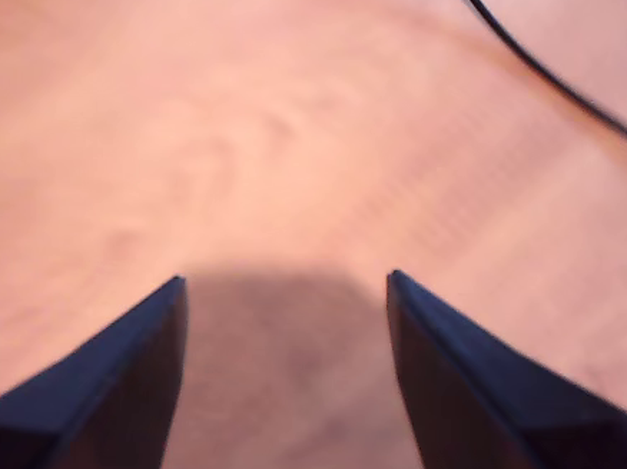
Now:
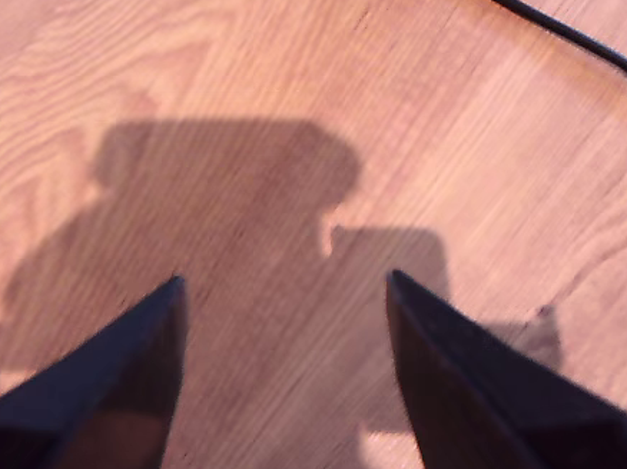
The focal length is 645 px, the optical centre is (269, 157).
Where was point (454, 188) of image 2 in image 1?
[528, 239]
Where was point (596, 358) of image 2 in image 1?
out of view
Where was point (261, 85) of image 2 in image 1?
[383, 137]
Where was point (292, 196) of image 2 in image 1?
[395, 222]
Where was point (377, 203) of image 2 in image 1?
[463, 240]
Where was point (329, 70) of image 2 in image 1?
[439, 136]
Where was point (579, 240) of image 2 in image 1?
out of view
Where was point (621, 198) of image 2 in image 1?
out of view
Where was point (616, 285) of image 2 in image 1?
out of view
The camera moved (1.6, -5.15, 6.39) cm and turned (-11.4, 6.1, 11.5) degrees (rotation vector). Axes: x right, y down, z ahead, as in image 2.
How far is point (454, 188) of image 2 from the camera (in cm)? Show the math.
Same point in image 1: (528, 239)
Lens distortion: small
Without the rotation = (528, 239) rotated by (11.4, -6.1, -11.5) degrees = (450, 65)
Shift in y = 65 − 188 = -123 px
Pixels from centre = 65 − 157 = -92 px
Depth = (focal length × move down − pixels from centre × move ahead) / shift = (645 × (-5.15) − (-92) × 6.39) / (-123) = (-3321.75 − (-587.88)) / (-123) = -2733.87 / (-123) = 22.2 cm
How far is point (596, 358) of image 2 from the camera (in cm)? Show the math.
Same point in image 1: out of view, so can't triangulate
Depth ≈ 20.6 cm
